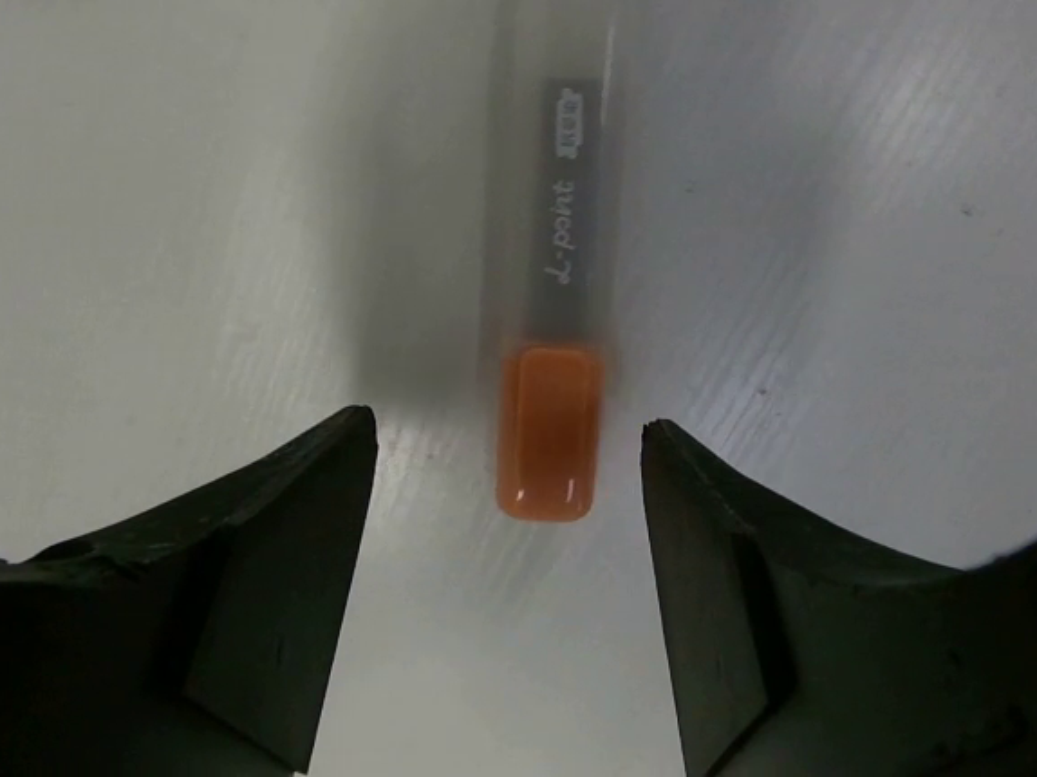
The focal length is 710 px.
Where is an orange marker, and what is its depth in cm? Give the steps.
Location: (555, 143)
Edge pixels: (507, 246), (612, 248)
Apparent size = √((612 - 507)² + (248 - 246)²) = 105 px
Actual size ≈ 2.4 cm
Distance from the camera = focal length × actual size / apparent size = 710 × 2.4 / 105 = 16.2 cm
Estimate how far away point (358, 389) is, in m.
0.171
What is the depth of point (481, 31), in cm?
14.6
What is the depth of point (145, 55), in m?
0.148
